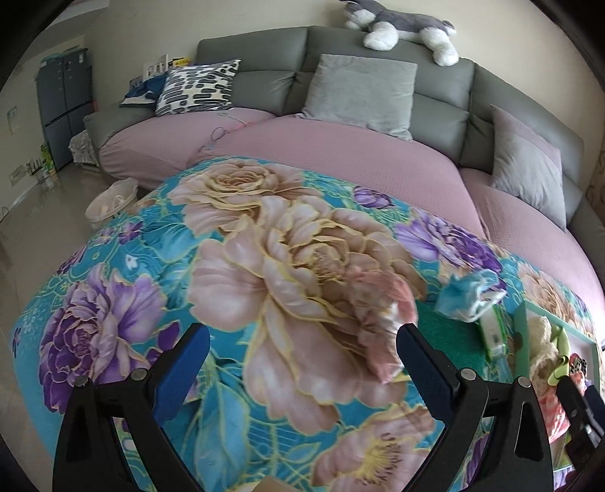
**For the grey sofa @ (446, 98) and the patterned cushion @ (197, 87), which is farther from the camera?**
The patterned cushion is further away.

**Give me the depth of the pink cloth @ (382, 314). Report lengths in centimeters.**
Estimated at 16.0 centimeters.

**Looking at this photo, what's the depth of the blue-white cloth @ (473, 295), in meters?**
The depth is 0.168 meters.

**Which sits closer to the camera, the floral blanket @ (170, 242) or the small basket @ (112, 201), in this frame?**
the floral blanket

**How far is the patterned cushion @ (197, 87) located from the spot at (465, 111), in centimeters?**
Around 118.2 centimeters, point to point.

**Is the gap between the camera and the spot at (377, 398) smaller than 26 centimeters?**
yes

